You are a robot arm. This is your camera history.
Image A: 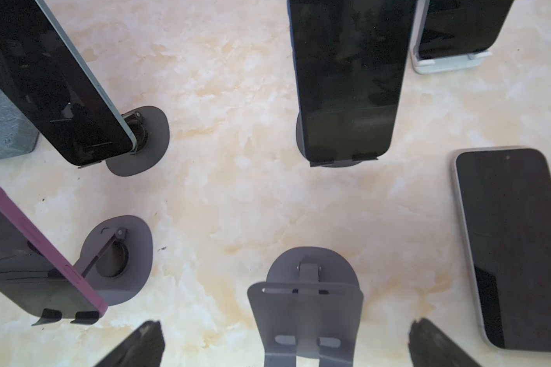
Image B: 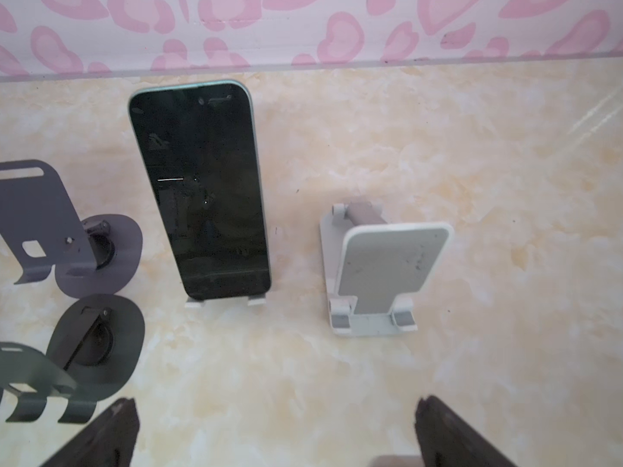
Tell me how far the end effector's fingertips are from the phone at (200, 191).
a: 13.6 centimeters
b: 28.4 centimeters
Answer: a: 13.6 centimeters
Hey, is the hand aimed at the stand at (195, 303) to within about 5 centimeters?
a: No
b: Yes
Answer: a: No
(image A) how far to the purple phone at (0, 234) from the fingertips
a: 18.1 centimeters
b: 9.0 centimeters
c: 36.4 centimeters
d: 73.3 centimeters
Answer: a: 18.1 centimeters
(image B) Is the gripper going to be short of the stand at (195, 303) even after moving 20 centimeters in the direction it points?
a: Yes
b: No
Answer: b: No
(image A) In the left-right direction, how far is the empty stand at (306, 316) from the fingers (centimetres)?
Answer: right: 1.2 centimeters
